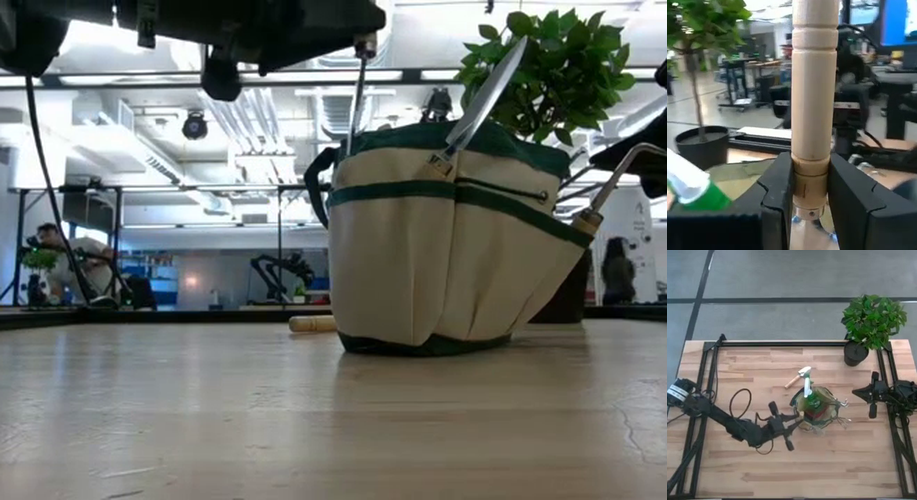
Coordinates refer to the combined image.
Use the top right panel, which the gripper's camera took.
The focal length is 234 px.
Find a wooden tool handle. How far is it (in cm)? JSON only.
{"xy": [814, 98], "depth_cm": 8.7}
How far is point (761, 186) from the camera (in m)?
0.072
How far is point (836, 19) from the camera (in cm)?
8.2
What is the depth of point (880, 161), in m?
0.473
